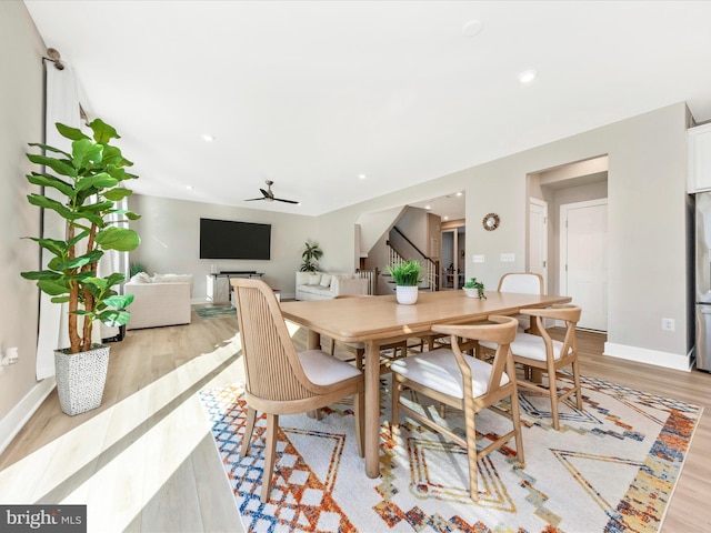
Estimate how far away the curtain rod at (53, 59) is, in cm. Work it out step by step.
Opposite edges: (46, 52), (64, 65)
Real span: about 17.5 cm
Span in pixels = sqrt((64 - 46)^2 + (65 - 52)^2) = 22 px
Focal length: about 280 px
Depth = focal length * real span / span in pixels = 280 * 17.5 / 22 = 222.7 cm
